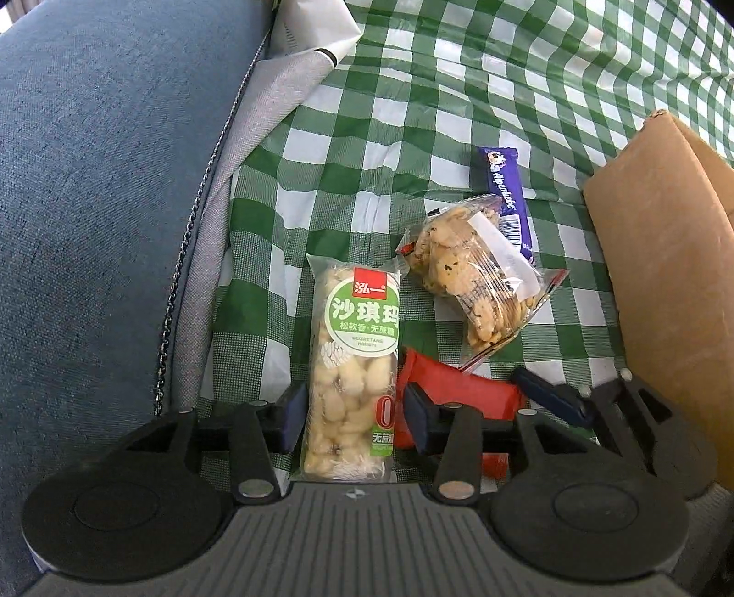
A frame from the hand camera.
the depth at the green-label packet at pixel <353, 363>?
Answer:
That's 0.152 m.
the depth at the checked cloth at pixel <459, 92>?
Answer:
That's 0.284 m.
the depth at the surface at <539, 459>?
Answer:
That's 0.064 m.
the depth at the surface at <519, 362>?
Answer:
That's 0.200 m.
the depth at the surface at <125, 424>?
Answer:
That's 0.100 m.
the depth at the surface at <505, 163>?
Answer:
That's 0.223 m.
